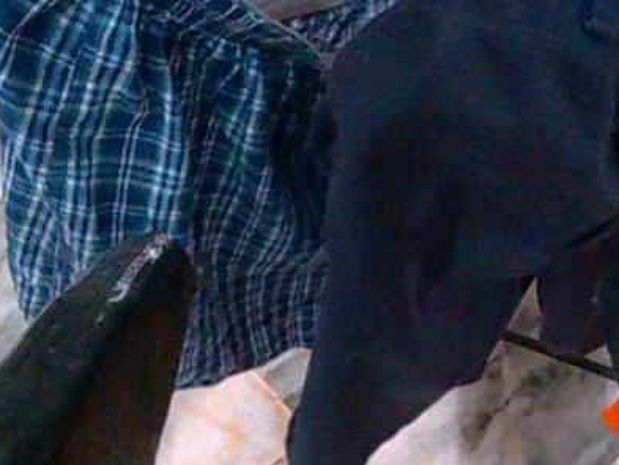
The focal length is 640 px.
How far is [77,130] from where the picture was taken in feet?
0.776

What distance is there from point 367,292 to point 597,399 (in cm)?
83.6

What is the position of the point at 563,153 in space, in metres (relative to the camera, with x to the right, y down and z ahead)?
(0.077, -0.024, 0.188)

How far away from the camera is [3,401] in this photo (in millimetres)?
63

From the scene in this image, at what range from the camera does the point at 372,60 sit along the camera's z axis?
0.645ft

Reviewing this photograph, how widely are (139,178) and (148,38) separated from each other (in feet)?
0.170

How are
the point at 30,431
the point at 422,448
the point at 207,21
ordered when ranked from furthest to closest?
the point at 422,448 > the point at 207,21 > the point at 30,431

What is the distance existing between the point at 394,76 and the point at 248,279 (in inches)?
5.55

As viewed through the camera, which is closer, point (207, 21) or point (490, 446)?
point (207, 21)

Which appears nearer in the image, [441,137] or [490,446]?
[441,137]

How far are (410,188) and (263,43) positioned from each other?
0.090m

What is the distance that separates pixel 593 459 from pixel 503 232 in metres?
0.793

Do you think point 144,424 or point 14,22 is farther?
point 14,22

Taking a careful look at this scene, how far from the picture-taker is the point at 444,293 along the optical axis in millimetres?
240

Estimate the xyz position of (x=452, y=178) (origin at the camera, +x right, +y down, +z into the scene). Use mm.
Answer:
(46, -17, 203)

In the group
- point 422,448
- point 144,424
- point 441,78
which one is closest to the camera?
point 144,424

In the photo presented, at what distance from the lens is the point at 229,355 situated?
32.3 centimetres

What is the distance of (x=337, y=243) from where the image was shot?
22.6cm

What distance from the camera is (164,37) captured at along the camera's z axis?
0.781 feet

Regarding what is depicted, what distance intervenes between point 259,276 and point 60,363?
0.238 m

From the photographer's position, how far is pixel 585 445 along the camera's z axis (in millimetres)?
874

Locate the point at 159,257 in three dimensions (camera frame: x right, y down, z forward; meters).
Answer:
(-0.020, 0.004, 0.089)

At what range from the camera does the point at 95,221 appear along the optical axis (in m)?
0.252
